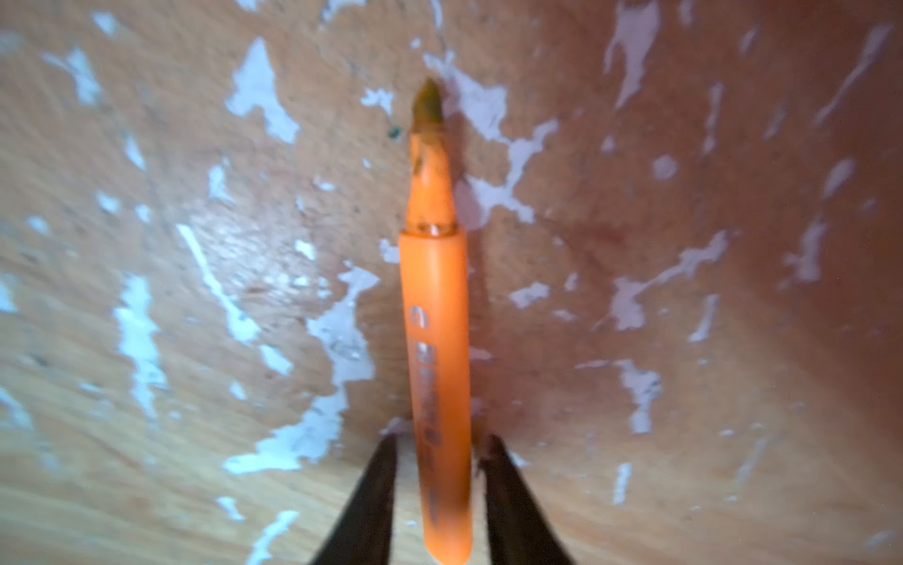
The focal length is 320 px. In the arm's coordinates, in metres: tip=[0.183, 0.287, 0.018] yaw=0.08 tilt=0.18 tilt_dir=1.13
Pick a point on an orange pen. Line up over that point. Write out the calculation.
Orange pen: pixel (435, 318)
Spot straight below the gripper: (437, 453)
Error right in the picture ≈ -0.001 m
Error up in the picture ≈ 0.046 m
Picture right, in the arm's axes = (cos(yaw), sin(yaw)) = (cos(0.08), sin(0.08)) = (0.997, 0.080)
Picture up, in the arm's axes = (-sin(yaw), cos(yaw)) = (-0.080, 0.997)
Move = error right × picture right + error up × picture up = -0.001 × (0.997, 0.080) + 0.046 × (-0.080, 0.997) = (-0.005, 0.046) m
New position = tip + move = (0.183, 0.287) + (-0.005, 0.046) = (0.178, 0.333) m
Length of the move = √((-0.005)² + 0.046²) = 0.046 m
Lined up to begin with (within 0.02 m)? 0.046 ≥ 0.02, so no
